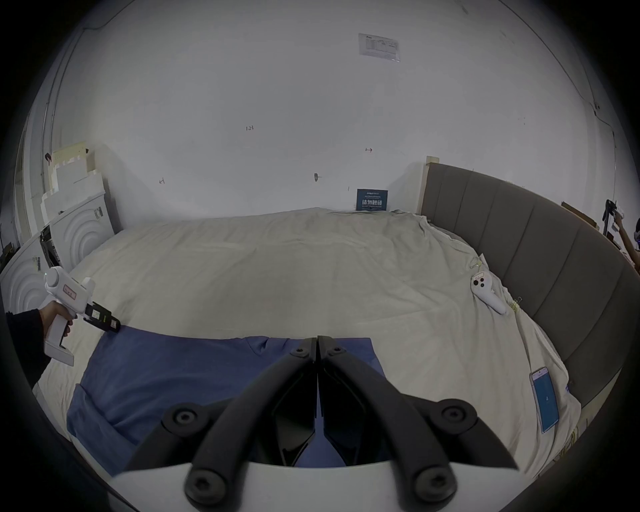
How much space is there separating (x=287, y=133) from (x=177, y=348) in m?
0.96

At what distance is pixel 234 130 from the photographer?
768mm

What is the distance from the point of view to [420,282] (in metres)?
0.43

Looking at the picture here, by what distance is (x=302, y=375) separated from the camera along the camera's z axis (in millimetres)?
73

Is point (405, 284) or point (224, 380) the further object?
point (405, 284)

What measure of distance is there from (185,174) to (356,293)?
1118 mm

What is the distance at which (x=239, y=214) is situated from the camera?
3.293ft

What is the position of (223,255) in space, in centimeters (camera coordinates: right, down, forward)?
(-31.7, -0.4, 56.6)

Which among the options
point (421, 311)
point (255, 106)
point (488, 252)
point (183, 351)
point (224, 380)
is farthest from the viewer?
point (255, 106)

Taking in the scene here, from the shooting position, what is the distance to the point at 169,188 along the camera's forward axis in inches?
34.68

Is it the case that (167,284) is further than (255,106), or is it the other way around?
(255,106)

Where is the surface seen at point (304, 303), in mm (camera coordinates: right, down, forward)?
(-33, 101, 396)

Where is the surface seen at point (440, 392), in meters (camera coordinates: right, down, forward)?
(0.192, 0.218, 0.212)

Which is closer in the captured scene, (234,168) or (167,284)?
(167,284)

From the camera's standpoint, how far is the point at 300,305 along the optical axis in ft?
1.29

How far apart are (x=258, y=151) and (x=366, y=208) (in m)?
0.66

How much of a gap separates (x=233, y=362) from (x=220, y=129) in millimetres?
1043

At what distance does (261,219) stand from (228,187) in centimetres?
30.6

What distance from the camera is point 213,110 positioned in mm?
691

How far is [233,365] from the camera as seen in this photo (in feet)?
0.87

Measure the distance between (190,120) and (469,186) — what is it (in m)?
1.36

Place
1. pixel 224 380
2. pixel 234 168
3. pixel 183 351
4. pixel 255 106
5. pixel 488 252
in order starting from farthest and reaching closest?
1. pixel 234 168
2. pixel 255 106
3. pixel 488 252
4. pixel 183 351
5. pixel 224 380

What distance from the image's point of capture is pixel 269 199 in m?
0.97
